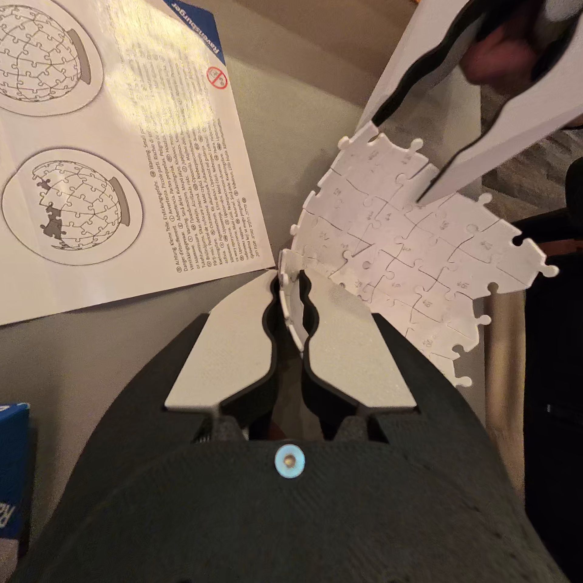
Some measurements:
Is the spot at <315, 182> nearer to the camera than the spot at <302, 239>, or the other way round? The spot at <302, 239>
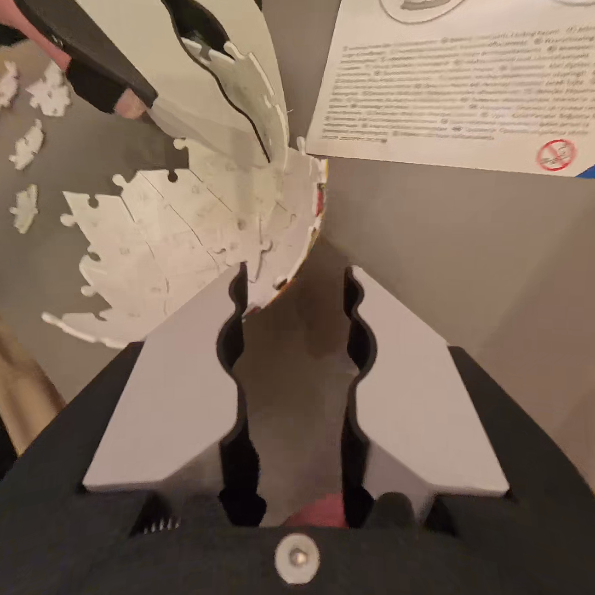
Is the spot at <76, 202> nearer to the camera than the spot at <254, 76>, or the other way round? The spot at <254, 76>
